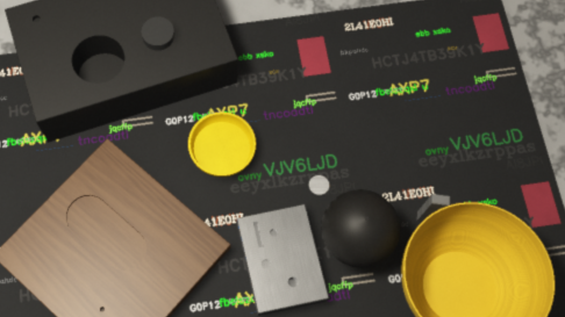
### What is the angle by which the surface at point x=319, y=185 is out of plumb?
90 degrees

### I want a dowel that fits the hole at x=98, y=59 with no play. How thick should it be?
5 cm

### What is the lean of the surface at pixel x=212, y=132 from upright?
90 degrees

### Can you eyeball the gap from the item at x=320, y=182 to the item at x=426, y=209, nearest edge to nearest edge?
8 cm

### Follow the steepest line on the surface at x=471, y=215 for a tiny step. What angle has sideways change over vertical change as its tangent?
17 degrees

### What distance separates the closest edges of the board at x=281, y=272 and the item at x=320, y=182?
2 cm

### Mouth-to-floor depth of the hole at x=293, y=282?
1 cm

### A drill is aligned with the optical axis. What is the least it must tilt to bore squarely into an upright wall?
71 degrees

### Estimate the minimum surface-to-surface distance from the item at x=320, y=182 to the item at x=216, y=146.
6 cm

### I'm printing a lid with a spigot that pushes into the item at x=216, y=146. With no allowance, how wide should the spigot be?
6 cm

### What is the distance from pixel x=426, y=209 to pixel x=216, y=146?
20 cm

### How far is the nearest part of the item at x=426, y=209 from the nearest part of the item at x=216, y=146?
16 cm

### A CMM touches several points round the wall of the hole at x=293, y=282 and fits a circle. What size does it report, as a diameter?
1 cm

